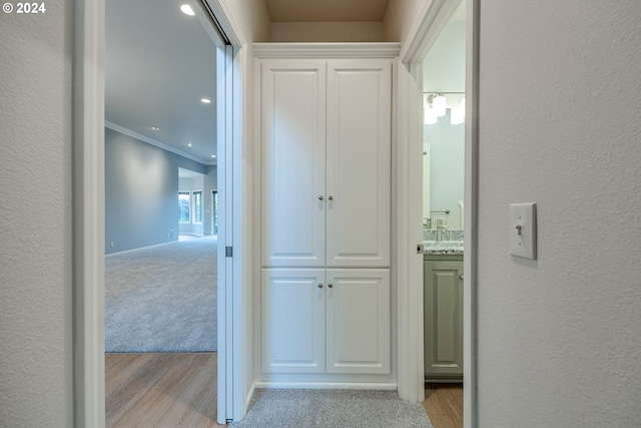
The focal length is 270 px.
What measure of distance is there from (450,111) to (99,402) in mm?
2754

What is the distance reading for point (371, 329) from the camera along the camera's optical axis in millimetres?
1743

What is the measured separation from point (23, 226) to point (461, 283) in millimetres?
2045

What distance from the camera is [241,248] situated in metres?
1.50

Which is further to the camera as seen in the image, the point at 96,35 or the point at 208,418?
the point at 208,418

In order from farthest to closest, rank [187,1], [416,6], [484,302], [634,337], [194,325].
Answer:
1. [194,325]
2. [416,6]
3. [187,1]
4. [484,302]
5. [634,337]

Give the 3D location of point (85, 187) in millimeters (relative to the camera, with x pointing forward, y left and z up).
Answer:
(549, 481, 53)

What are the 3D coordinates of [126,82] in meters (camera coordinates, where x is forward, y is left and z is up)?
(3.83, 2.77, 1.87)

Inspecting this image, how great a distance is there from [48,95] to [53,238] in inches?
10.4

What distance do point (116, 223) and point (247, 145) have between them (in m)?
6.21

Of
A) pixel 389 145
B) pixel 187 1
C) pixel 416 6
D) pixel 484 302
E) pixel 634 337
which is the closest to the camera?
pixel 634 337

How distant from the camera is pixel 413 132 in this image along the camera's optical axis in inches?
63.2

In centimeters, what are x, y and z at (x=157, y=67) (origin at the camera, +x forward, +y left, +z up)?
(341, 207, 186)

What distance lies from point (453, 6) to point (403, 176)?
0.81m

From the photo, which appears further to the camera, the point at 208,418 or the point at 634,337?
the point at 208,418

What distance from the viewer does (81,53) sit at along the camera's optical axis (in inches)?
21.1

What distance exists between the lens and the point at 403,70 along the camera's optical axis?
1.63 metres

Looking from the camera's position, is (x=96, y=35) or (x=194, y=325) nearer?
(x=96, y=35)

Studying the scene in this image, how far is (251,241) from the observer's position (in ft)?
5.49

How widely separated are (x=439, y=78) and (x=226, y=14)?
1.78 metres

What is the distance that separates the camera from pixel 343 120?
1.73 meters

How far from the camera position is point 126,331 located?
257cm

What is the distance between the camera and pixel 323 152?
1731mm
